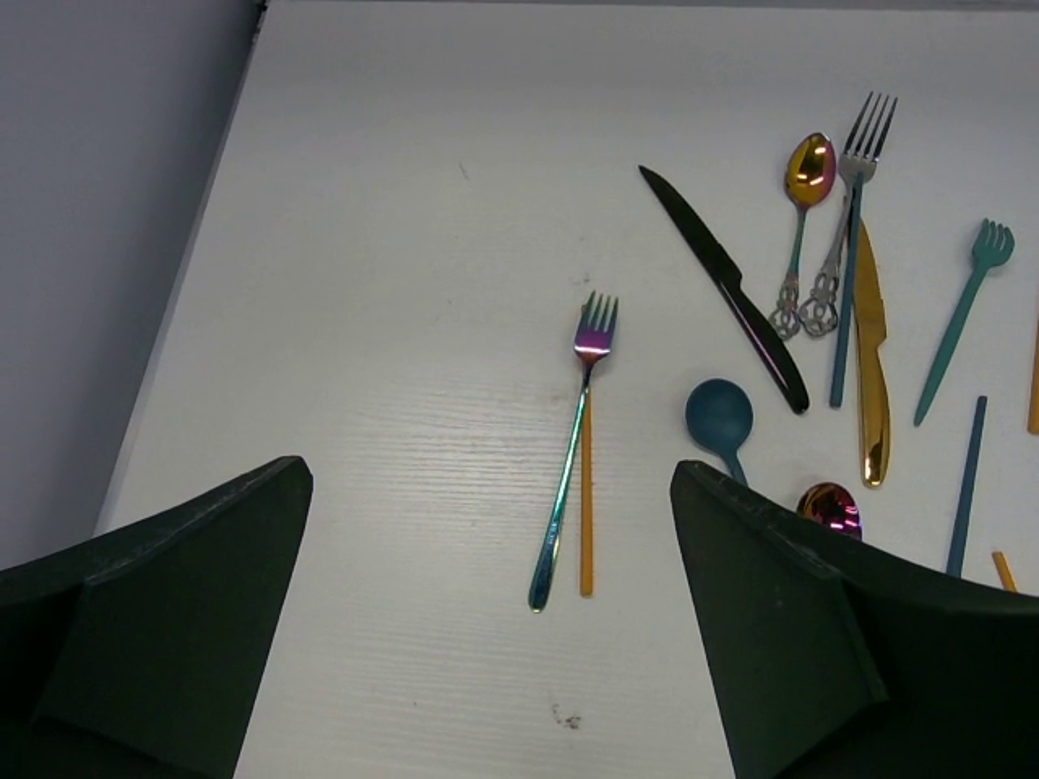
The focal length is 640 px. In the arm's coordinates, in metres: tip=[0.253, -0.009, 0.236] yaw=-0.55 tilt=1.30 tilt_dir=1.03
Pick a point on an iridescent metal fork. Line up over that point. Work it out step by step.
Iridescent metal fork: at (572, 455)
Spot straight below the gripper: (516, 594)
Offset right in the image ~ 0.034 m
Offset up in the image ~ 0.082 m
Image right, in the arm's axes = (cos(yaw), sin(yaw)) = (cos(-0.55), sin(-0.55)) = (0.853, -0.523)
Image up, in the arm's axes = (-sin(yaw), cos(yaw)) = (0.523, 0.853)
Move = offset right * image right + offset up * image up = 0.034 * (0.853, -0.523) + 0.082 * (0.523, 0.853) = (0.072, 0.052) m
Goal = tip + move = (0.253, -0.009) + (0.072, 0.052) = (0.325, 0.043) m
Length of the move = sqrt(0.072**2 + 0.052**2) = 0.089 m
Lined up to begin with (within 0.02 m)? 0.089 >= 0.02, so no
